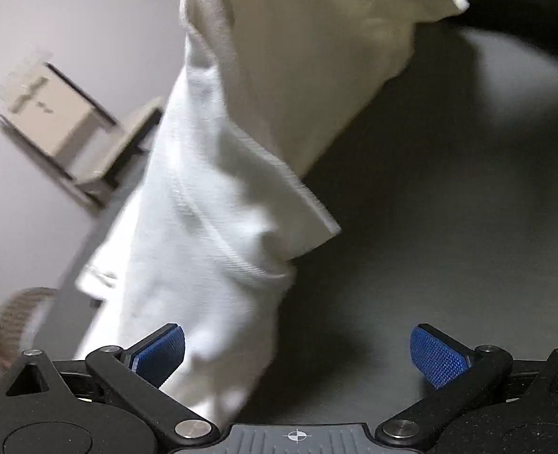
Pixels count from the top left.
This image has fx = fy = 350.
Which is closer to where the photo was taken from, the spot at x=506, y=180 or the spot at x=35, y=145? Answer in a sentence. The spot at x=506, y=180 is nearer.
Who is nearer to the camera, the spot at x=514, y=227 or the dark grey bed @ x=463, y=207? Answer in a sentence. The spot at x=514, y=227 is the nearer one.
Tell me if the spot at x=71, y=159 is nearer to the camera than 2.8 m. (yes/no) yes
If I'm looking through this camera, how far away is the spot at x=56, y=236? Tell me briefly. Approximately 1.361 m.
Say which is more distant from the camera: the spot at x=104, y=162 or the spot at x=459, y=332. Answer in a sentence. It would be the spot at x=104, y=162.
Distance from the spot at x=71, y=159 to the dark grey bed @ x=463, y=207? Tell me briefly. Looks like 1.589 m.
